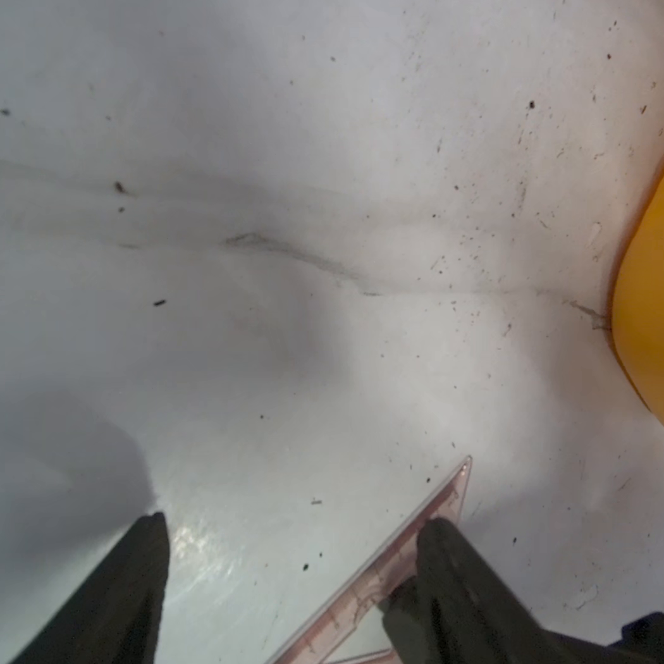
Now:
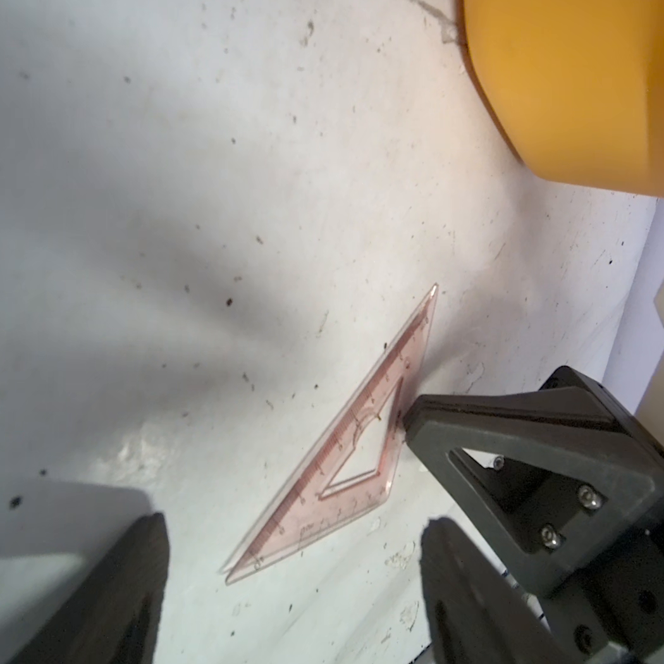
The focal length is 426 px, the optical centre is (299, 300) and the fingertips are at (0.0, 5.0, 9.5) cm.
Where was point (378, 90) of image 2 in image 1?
[537, 353]
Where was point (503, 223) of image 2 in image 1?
[629, 452]
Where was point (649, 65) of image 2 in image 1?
out of view
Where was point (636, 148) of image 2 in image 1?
out of view
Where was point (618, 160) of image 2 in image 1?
out of view
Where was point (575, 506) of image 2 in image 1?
out of view
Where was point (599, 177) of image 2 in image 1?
out of view
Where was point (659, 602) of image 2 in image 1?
out of view
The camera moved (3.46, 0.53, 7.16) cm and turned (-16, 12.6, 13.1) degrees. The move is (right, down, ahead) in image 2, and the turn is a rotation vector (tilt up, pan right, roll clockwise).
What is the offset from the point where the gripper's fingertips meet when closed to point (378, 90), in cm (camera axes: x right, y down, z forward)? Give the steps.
In image 1: (537, 353)
Lens distortion: small, but non-square pixels can throw off triangulation
Estimated depth ≈ 11.1 cm
Right of the camera ≈ 2.1 cm
Down from the camera ≈ -5.1 cm
Offset = (right, down, depth) - fingertips = (2.1, -5.1, 11.1) - (0.0, 5.0, 9.5) = (2.1, -10.1, 1.6) cm
Between the fingers? no
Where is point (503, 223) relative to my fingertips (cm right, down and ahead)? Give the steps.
In image 1: (629, 452)
Lens distortion: small, but non-square pixels can throw off triangulation
Estimated depth ≈ 19.3 cm
Right of the camera ≈ 9.2 cm
Down from the camera ≈ -3.3 cm
Offset = (right, down, depth) - fingertips = (9.2, -3.3, 19.3) - (0.0, 5.0, 9.5) = (9.2, -8.3, 9.8) cm
Between the fingers? no
